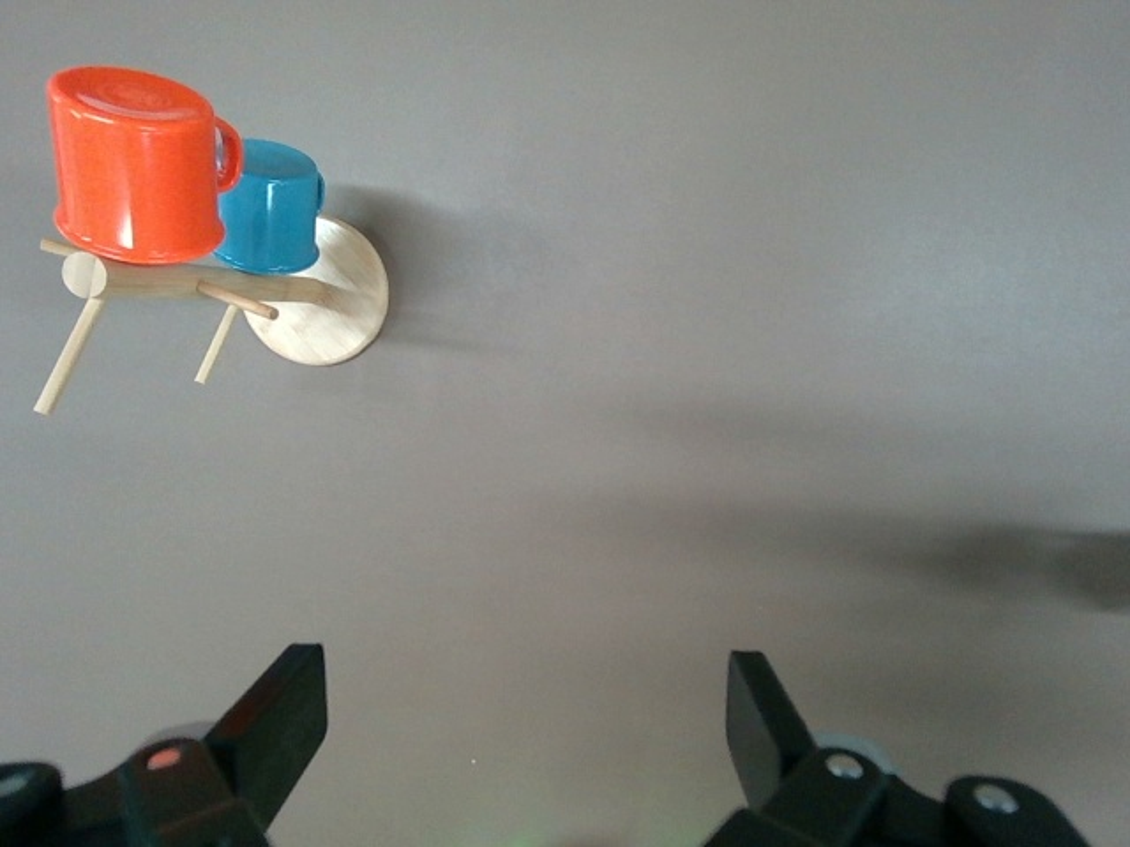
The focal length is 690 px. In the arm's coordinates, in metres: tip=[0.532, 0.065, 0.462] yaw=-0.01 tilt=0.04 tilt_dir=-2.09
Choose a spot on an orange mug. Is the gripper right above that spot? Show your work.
Orange mug: pixel (131, 164)
Where the gripper would land: (570, 434)
Error right in the picture: about -0.191 m
Error up in the picture: about 0.168 m
Picture right, in the arm's axes = (cos(yaw), sin(yaw)) = (cos(-0.01), sin(-0.01)) = (1.000, -0.010)
Picture up, in the arm's axes = (-sin(yaw), cos(yaw)) = (0.010, 1.000)
Move = error right * picture right + error up * picture up = -0.191 * (1.000, -0.010) + 0.168 * (0.010, 1.000) = (-0.189, 0.170) m
Target = tip + move = (0.532, 0.065) + (-0.189, 0.170) = (0.343, 0.235) m
Distance to move = sqrt((-0.189)^2 + 0.170^2) = 0.254 m
Lined up (within 0.02 m)? 0.254 >= 0.02, so no
